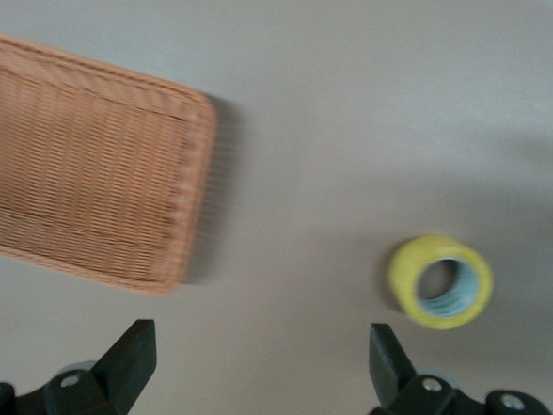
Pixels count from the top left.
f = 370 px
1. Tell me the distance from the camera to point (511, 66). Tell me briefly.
Somewhere near 42.7 centimeters.
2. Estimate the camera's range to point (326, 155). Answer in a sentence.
It's 45.7 centimeters away.
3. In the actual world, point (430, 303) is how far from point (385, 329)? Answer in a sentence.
I'd say 39.2 centimeters.
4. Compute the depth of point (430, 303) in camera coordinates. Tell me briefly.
About 48.5 centimeters.
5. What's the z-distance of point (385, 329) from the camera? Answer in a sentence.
It's 13.8 centimeters away.
